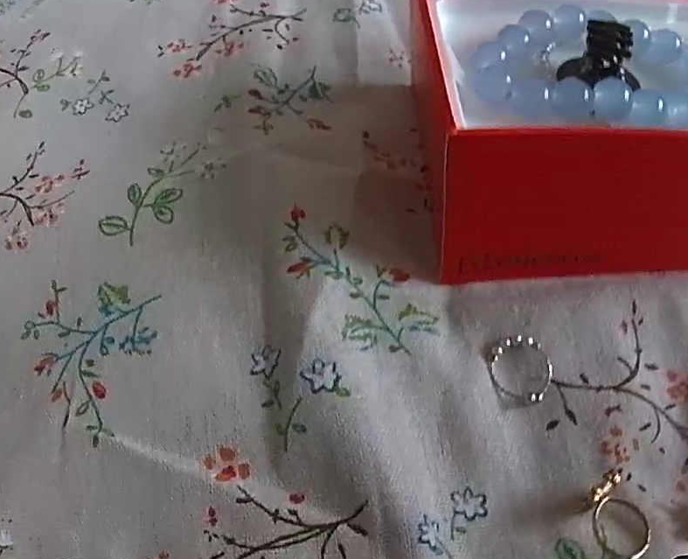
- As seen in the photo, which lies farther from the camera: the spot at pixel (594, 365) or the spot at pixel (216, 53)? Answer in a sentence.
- Measured from the camera, the farther of the spot at pixel (594, 365) and the spot at pixel (216, 53) is the spot at pixel (216, 53).
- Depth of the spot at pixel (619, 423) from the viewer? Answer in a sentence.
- The spot at pixel (619, 423) appears at a camera distance of 15.2 centimetres.
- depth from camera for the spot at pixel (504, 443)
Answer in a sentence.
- Relative to the camera, the spot at pixel (504, 443) sits at a depth of 15.4 centimetres.
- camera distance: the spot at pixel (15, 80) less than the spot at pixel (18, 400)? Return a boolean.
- False
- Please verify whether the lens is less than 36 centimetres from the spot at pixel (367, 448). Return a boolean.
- True
